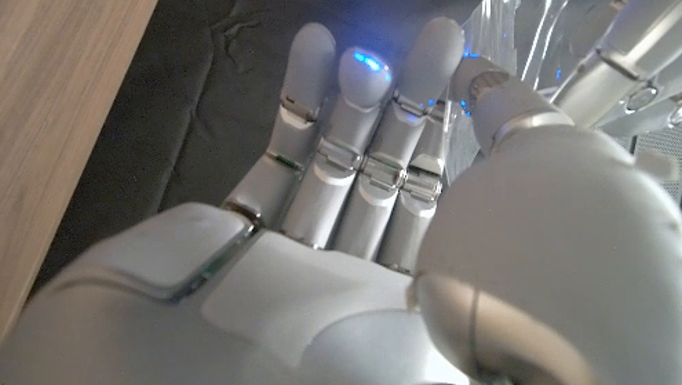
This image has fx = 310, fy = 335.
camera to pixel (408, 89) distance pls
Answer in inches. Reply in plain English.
In camera coordinates, pixel (408, 89) has a depth of 3.8 inches.
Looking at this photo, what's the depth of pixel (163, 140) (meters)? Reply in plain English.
Along the camera's viewing axis, pixel (163, 140) is 0.459 meters out.
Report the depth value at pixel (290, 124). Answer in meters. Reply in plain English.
In this image, the depth of pixel (290, 124) is roughly 0.102 meters.
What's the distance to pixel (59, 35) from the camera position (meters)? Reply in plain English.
Pixel (59, 35) sits 0.299 meters from the camera.
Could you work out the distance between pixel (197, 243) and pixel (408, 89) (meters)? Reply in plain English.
Going straight from pixel (197, 243) to pixel (408, 89) covers 0.072 meters.
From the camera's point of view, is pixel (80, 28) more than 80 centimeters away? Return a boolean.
False
